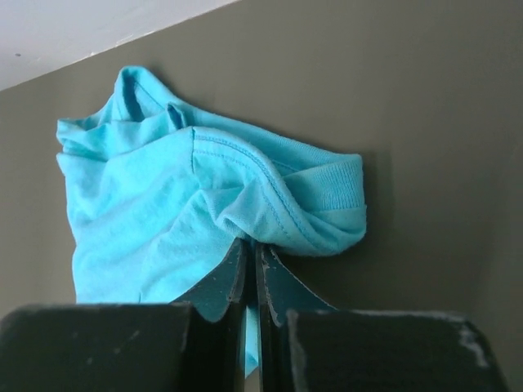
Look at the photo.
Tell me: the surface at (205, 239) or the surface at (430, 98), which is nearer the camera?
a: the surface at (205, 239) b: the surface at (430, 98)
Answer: b
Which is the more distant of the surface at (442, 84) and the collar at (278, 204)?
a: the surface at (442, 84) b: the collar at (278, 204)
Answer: b
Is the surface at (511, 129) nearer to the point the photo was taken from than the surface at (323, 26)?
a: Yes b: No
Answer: a
